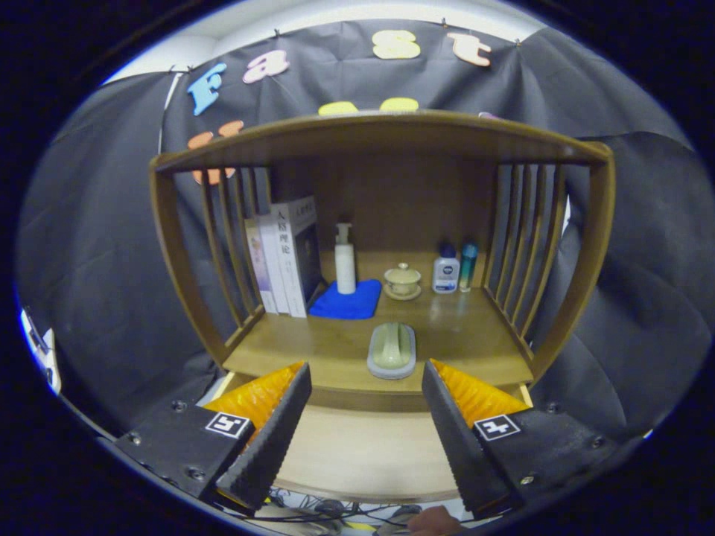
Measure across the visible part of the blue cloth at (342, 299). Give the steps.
True size ~ 13.6 cm
Endpoints: (317, 299), (377, 299)
Size in the image = 377 - 317 = 60 px
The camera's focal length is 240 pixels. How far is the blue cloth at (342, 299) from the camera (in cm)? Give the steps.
Depth = focal length * true size / size in the image = 240 * 13.6 / 60 = 54.4 cm
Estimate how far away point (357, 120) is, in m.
0.194
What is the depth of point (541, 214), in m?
0.307
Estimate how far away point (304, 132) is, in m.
0.227
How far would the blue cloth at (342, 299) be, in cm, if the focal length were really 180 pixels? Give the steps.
Depth = focal length * true size / size in the image = 180 * 13.6 / 60 = 40.8 cm
